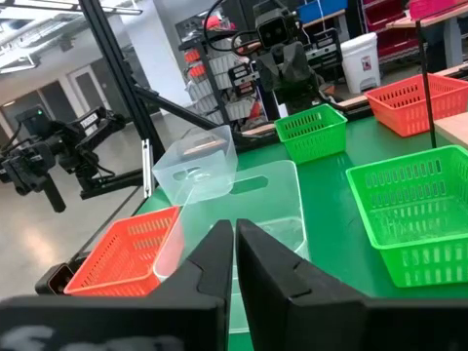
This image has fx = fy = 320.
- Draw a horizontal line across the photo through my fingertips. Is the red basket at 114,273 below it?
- Yes.
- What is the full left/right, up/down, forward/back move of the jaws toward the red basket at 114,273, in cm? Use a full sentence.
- Reaching the red basket at 114,273 means the fingers travel 13.4 cm left, 22.6 cm down and 27.1 cm forward.
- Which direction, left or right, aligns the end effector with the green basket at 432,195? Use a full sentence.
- In this image, the green basket at 432,195 sits on the gripper's right.
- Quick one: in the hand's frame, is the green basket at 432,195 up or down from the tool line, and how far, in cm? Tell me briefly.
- You'd move 8.6 cm down.
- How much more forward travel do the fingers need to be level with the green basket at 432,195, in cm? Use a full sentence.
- Along the gripper's pointing direction, the green basket at 432,195 lies ahead of the fingertips by 22.6 cm.
